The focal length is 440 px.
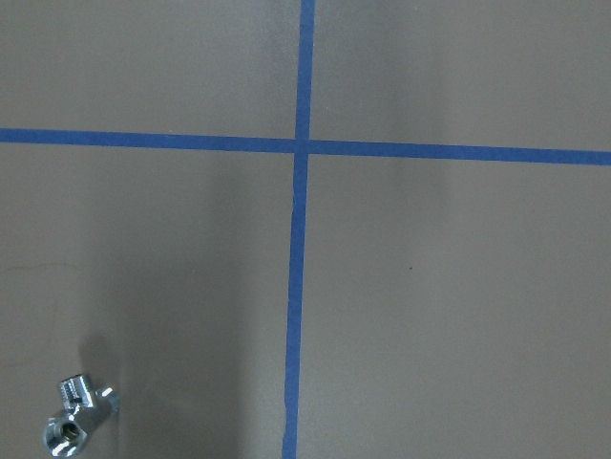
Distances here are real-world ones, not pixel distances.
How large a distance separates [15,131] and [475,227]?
1.103 ft

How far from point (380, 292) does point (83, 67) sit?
0.873ft

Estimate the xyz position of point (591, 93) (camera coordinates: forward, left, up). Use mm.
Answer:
(319, -208, 98)

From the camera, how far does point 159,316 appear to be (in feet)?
1.027

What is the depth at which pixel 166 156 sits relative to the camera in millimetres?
314

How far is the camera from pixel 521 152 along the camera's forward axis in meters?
0.318

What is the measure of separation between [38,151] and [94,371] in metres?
0.161

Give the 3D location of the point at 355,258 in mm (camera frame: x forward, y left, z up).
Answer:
(316, -36, -22)

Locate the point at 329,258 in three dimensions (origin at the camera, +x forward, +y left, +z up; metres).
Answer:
(0.316, -0.017, -0.022)

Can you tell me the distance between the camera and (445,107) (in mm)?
318

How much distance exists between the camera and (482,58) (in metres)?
0.318

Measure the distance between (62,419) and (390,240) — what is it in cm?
23.8

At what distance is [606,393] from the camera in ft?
1.042

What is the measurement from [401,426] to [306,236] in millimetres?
151

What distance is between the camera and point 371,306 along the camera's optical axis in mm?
316

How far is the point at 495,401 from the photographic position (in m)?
0.316

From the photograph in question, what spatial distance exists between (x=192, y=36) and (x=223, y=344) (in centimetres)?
22.1

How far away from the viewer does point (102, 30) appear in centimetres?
31.4
